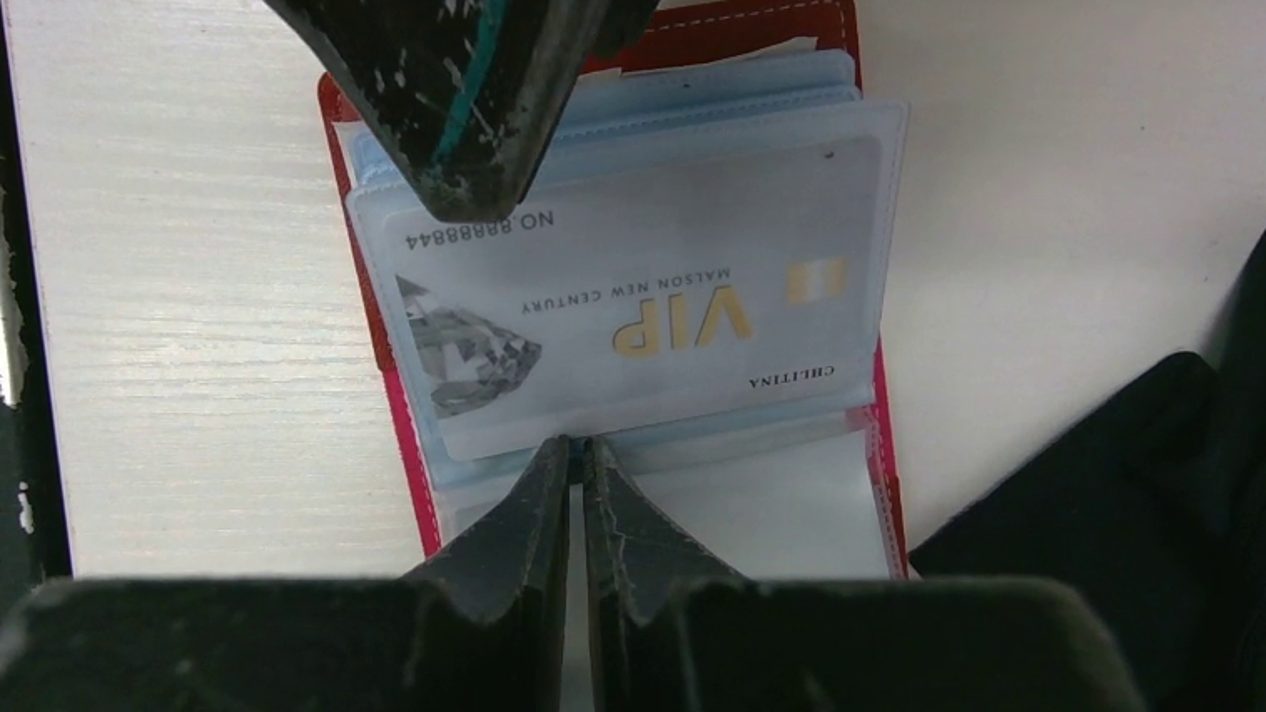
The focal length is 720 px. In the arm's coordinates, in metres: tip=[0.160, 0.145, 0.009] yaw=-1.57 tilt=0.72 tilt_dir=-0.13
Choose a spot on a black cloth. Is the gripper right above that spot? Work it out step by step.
Black cloth: pixel (1144, 515)
Going straight down, the gripper lands at: (572, 443)
Gap right in the picture ≈ 0.127 m
Gap up in the picture ≈ -0.017 m
Picture right, in the arm's axes = (cos(yaw), sin(yaw)) = (cos(-1.57), sin(-1.57)) = (0.001, -1.000)
Picture up, in the arm's axes = (-sin(yaw), cos(yaw)) = (1.000, 0.001)
Move = gap right × picture right + gap up × picture up = 0.127 × (0.001, -1.000) + (-0.017) × (1.000, 0.001) = (-0.017, -0.127) m
Target = tip + move = (0.160, 0.145) + (-0.017, -0.127) = (0.143, 0.018) m
Distance to move = √((-0.017)² + (-0.127)²) = 0.128 m
Lined up (within 0.02 m)? 0.128 ≥ 0.02, so no
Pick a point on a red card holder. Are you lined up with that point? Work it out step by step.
Red card holder: pixel (707, 32)
Going straight down, the gripper lands at: (572, 443)
Gap right in the picture ≈ 0.026 m
Gap up in the picture ≈ 0.083 m
Picture right, in the arm's axes = (cos(yaw), sin(yaw)) = (cos(-1.57), sin(-1.57)) = (0.001, -1.000)
Picture up, in the arm's axes = (-sin(yaw), cos(yaw)) = (1.000, 0.001)
Move = gap right × picture right + gap up × picture up = 0.026 × (0.001, -1.000) + 0.083 × (1.000, 0.001) = (0.083, -0.026) m
Target = tip + move = (0.160, 0.145) + (0.083, -0.026) = (0.243, 0.119) m
Distance to move = √(0.083² + (-0.026)²) = 0.087 m
Lined up (within 0.02 m)? 0.087 ≥ 0.02, so no
